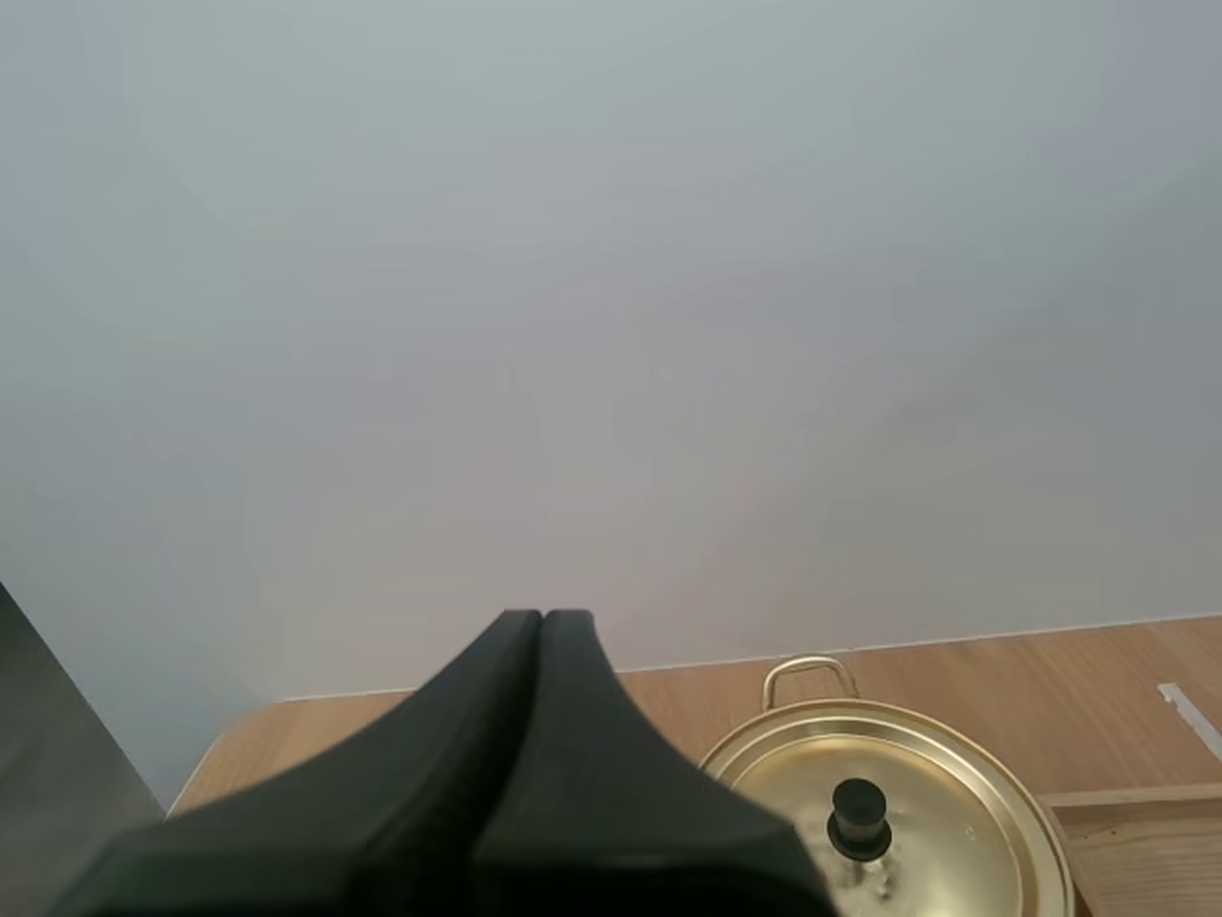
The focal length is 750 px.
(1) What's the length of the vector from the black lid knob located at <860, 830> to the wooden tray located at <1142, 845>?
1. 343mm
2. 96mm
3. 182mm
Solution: 3
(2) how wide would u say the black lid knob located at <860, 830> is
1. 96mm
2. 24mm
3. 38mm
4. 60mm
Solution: 2
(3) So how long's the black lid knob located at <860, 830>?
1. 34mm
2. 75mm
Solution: 1
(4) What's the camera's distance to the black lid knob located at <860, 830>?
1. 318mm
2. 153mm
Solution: 1
